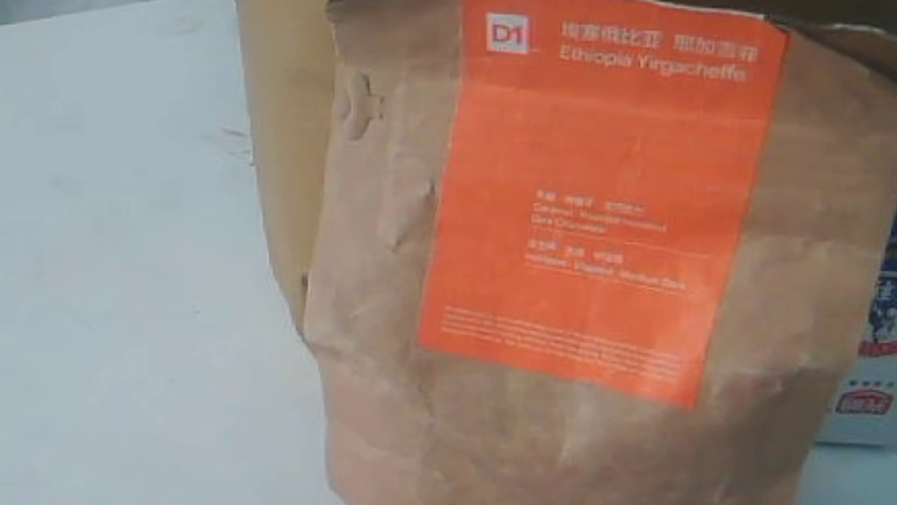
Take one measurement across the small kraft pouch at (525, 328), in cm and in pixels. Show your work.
True size ≈ 11.8 cm
Edge pixels: (308, 299), (845, 372)
Apparent size = sqrt((845 - 308)^2 + (372 - 299)^2) = 542 px
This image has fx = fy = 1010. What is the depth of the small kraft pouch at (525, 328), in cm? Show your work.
Depth = focal length * true size / apparent size = 1010 * 11.8 / 542 = 22.0 cm
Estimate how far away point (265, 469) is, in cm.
33.9
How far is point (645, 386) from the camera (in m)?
0.220
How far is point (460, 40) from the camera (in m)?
0.214
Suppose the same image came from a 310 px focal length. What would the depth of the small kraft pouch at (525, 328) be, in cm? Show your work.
Depth = focal length * true size / apparent size = 310 * 11.8 / 542 = 6.7 cm
